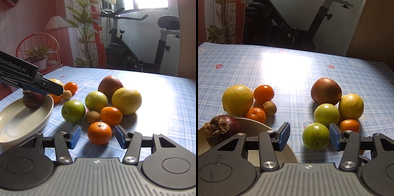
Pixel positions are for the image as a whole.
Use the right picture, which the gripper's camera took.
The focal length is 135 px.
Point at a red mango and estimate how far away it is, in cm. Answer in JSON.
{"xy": [326, 91], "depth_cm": 26.2}
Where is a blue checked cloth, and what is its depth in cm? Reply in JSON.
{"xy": [285, 72], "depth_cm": 35.9}
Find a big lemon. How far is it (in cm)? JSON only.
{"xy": [237, 99], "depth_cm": 20.5}
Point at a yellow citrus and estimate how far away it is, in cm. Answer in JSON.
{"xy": [351, 106], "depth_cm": 25.0}
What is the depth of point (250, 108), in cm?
22.6
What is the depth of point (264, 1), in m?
0.860
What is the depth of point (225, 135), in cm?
14.7
